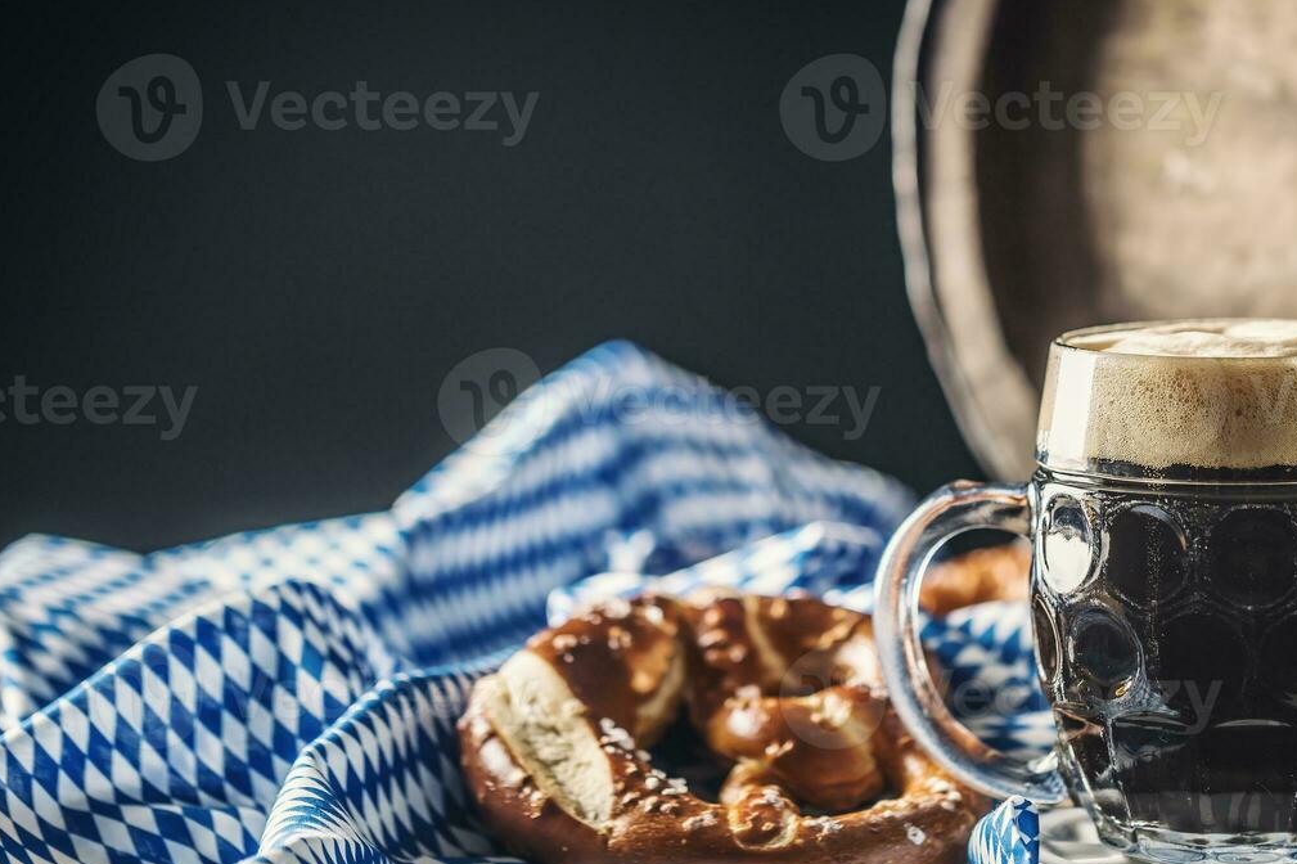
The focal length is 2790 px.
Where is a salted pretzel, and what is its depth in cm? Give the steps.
Pixel: (750, 721)
Opposite edges: (463, 714), (981, 805)
Span in the image = sqrt((981 - 463)**2 + (805 - 714)**2) = 526 px
Actual span ~ 13.6 cm
Depth = focal length * actual span / span in the image = 2790 * 13.6 / 526 = 72.1 cm
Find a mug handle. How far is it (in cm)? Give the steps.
Pixel: (914, 658)
Opposite edges: (930, 496), (968, 783)
Span in the image = sqrt((968 - 930)**2 + (783 - 496)**2) = 290 px
Actual span ~ 7.1 cm
Depth = focal length * actual span / span in the image = 2790 * 7.1 / 290 = 68.3 cm
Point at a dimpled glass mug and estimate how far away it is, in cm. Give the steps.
Pixel: (1211, 588)
Opposite edges: (1131, 854), (1296, 320)
Span in the image = sqrt((1296 - 1131)**2 + (854 - 320)**2) = 559 px
Actual span ~ 13.1 cm
Depth = focal length * actual span / span in the image = 2790 * 13.1 / 559 = 65.4 cm
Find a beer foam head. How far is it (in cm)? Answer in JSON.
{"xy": [1234, 396], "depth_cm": 64.2}
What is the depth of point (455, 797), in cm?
74.4
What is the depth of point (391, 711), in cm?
73.0
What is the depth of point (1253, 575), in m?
0.645
